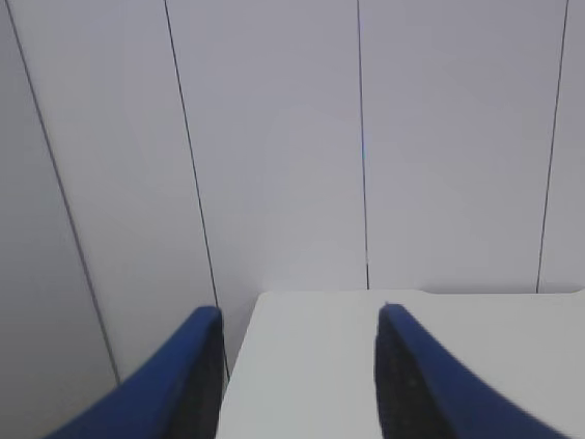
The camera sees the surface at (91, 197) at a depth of 129 cm.
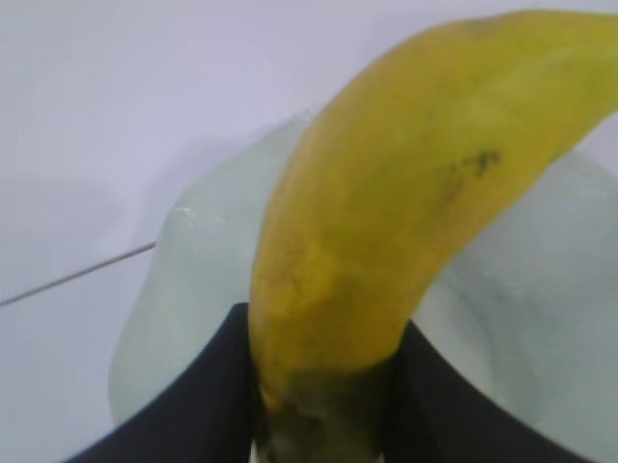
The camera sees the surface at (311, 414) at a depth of 9 cm.
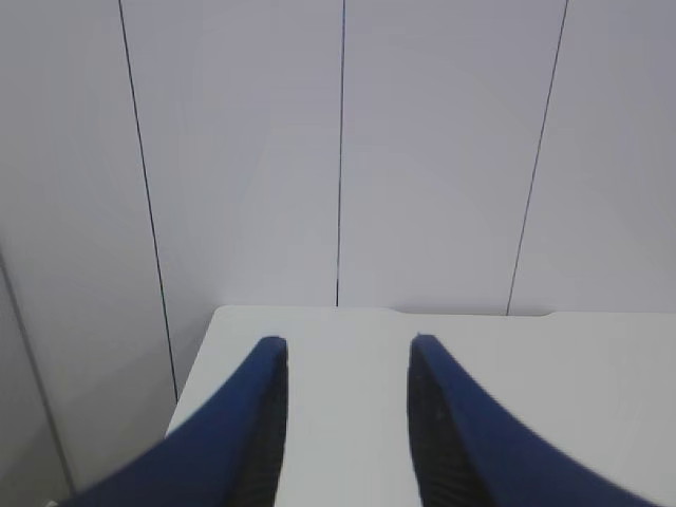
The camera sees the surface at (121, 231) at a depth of 114 cm.
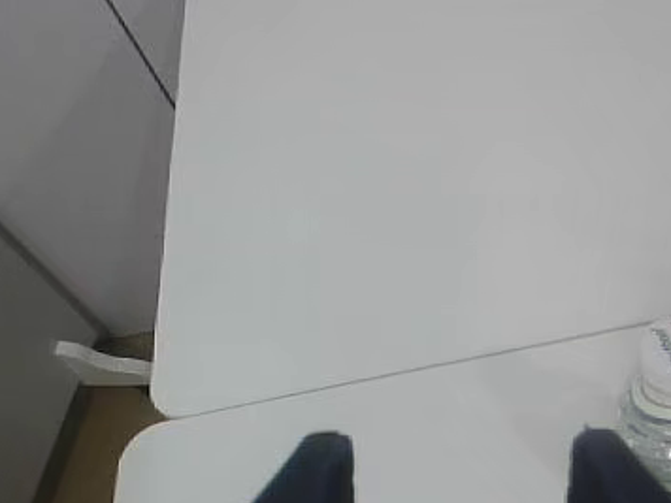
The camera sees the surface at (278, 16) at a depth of 95 cm.
